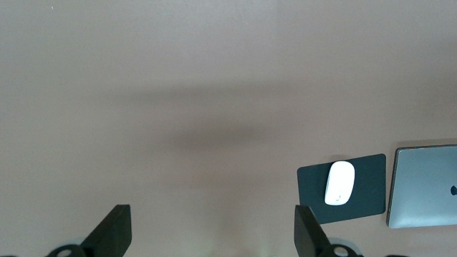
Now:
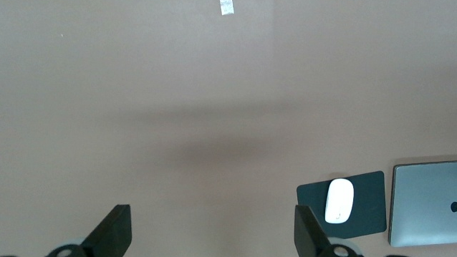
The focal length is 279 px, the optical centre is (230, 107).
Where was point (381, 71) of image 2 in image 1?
[388, 51]
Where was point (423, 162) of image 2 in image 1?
[426, 146]
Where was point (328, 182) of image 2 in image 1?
[329, 164]
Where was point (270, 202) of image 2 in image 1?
[270, 183]
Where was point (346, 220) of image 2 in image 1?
[346, 202]
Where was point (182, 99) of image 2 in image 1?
[180, 78]
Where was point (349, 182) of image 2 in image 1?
[351, 164]
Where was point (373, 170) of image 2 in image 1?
[375, 153]
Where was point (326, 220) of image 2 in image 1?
[326, 202]
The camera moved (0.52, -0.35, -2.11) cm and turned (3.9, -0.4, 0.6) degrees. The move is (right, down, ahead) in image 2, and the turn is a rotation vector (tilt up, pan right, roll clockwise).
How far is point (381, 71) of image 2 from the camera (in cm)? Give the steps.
Match in image 1: (388, 51)
Lens distortion: small
With the camera's turn undone = (388, 51) rotated by (-3.9, 0.4, -0.6) degrees = (388, 69)
Parallax in x = 388 - 381 = 7 px, too small to triangulate
Depth by eye ~ 58.9 cm
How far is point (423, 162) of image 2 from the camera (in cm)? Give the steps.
Match in image 1: (426, 146)
Lens distortion: small
With the camera's turn undone = (426, 146) rotated by (-3.9, 0.4, -0.6) degrees = (432, 164)
Parallax in x = 432 - 423 = 9 px, too small to triangulate
Depth by eye ~ 63.9 cm
